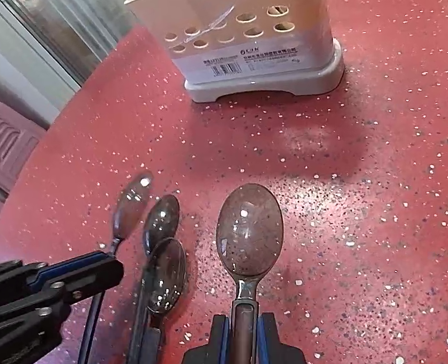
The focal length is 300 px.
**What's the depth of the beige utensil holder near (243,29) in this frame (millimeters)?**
214

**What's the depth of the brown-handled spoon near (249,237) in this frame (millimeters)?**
133

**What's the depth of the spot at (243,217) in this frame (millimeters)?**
139

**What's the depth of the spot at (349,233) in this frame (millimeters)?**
162

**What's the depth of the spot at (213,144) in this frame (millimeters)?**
258

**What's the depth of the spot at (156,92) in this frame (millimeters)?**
371

